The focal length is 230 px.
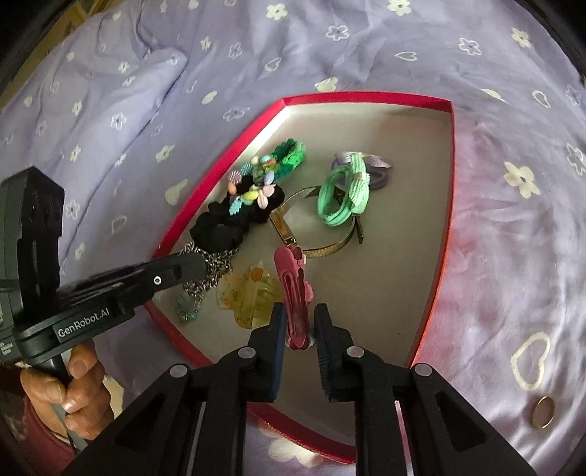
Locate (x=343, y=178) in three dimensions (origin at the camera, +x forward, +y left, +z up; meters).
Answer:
(0.150, -0.032, 0.051)

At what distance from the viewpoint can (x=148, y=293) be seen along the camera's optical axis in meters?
0.111

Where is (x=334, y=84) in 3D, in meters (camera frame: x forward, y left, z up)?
(0.262, -0.053, 0.245)

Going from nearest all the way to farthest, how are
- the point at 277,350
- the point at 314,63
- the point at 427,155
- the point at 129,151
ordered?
the point at 277,350, the point at 427,155, the point at 314,63, the point at 129,151

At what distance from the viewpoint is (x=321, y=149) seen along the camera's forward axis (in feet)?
0.666

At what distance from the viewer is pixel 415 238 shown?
0.130 m

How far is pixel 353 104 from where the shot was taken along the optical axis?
0.691 ft

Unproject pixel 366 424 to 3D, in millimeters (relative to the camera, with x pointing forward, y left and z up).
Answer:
(45, -18, -47)

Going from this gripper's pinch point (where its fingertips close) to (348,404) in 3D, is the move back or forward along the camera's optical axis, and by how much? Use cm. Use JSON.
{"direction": "back", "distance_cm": 3.1}

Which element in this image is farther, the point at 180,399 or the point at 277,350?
the point at 277,350

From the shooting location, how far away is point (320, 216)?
0.151m

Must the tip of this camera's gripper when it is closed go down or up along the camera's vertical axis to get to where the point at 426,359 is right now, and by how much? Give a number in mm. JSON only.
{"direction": "down", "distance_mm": 21}

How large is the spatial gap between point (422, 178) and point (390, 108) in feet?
0.346

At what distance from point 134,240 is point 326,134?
25.9cm

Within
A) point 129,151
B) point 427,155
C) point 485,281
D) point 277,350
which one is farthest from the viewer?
point 129,151

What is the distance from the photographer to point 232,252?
0.567ft

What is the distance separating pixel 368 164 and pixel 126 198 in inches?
14.61

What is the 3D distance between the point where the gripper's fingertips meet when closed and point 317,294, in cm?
1.6

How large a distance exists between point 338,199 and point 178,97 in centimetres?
55.7

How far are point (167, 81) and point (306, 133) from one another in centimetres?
54.6

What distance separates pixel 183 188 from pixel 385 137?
0.753 ft

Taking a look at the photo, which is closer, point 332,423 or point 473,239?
point 332,423

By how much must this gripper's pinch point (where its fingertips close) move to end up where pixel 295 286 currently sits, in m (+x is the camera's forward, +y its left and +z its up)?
(-0.007, 0.002, 0.017)

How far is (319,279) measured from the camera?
0.140 m

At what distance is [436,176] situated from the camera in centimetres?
14.4

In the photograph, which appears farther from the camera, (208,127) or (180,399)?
(208,127)

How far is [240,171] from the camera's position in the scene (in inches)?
7.47
